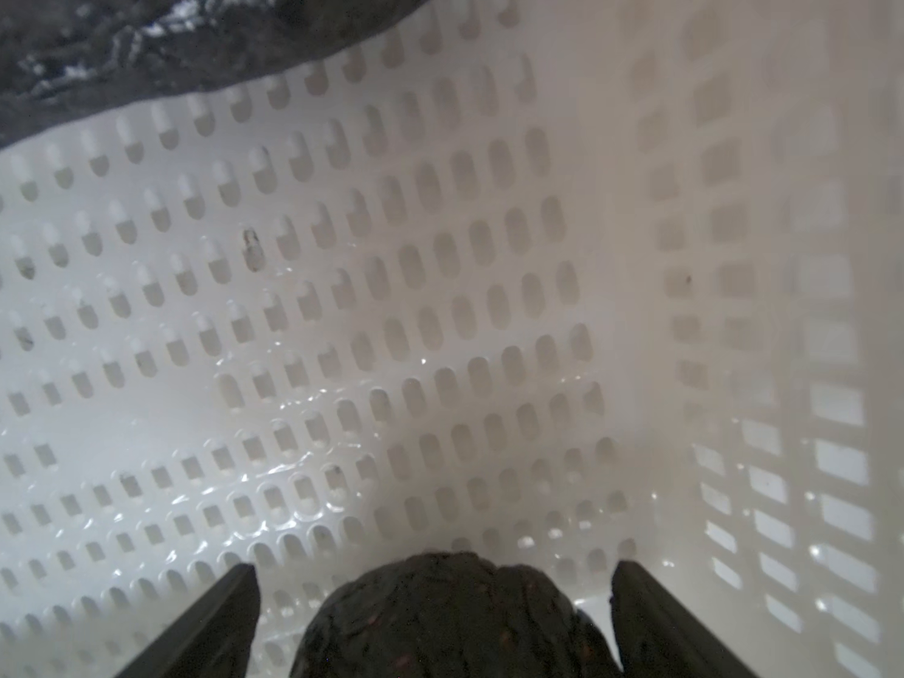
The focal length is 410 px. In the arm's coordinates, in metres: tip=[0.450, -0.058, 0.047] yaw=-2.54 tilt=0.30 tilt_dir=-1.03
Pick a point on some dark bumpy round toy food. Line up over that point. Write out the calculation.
Dark bumpy round toy food: pixel (459, 638)
Going straight down, the gripper lands at: (431, 587)
Offset right in the picture ≈ 0.005 m
Offset up in the picture ≈ 0.002 m
Picture right, in the arm's axes = (cos(yaw), sin(yaw)) = (cos(-2.54), sin(-2.54)) = (-0.824, -0.566)
Picture up, in the arm's axes = (-sin(yaw), cos(yaw)) = (0.566, -0.824)
Move = offset right × picture right + offset up × picture up = 0.005 × (-0.824, -0.566) + 0.002 × (0.566, -0.824) = (-0.003, -0.004) m
New position = tip + move = (0.450, -0.058) + (-0.003, -0.004) = (0.447, -0.062) m
Length of the move = √((-0.003)² + (-0.004)²) = 0.005 m
Lined up to begin with (within 0.02 m)? 0.005 < 0.02, so yes
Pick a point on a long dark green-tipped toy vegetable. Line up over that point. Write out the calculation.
Long dark green-tipped toy vegetable: pixel (57, 64)
Going straight down, the gripper lands at: (431, 587)
Offset right in the picture ≈ -0.065 m
Offset up in the picture ≈ 0.101 m
Picture right, in the arm's axes = (cos(yaw), sin(yaw)) = (cos(-2.54), sin(-2.54)) = (-0.824, -0.566)
Picture up, in the arm's axes = (-sin(yaw), cos(yaw)) = (0.566, -0.824)
Move = offset right × picture right + offset up × picture up = -0.065 × (-0.824, -0.566) + 0.101 × (0.566, -0.824) = (0.111, -0.046) m
New position = tip + move = (0.450, -0.058) + (0.111, -0.046) = (0.561, -0.104) m
Length of the move = √(0.111² + (-0.046)²) = 0.120 m
Lined up to begin with (within 0.02 m)? 0.120 ≥ 0.02, so no
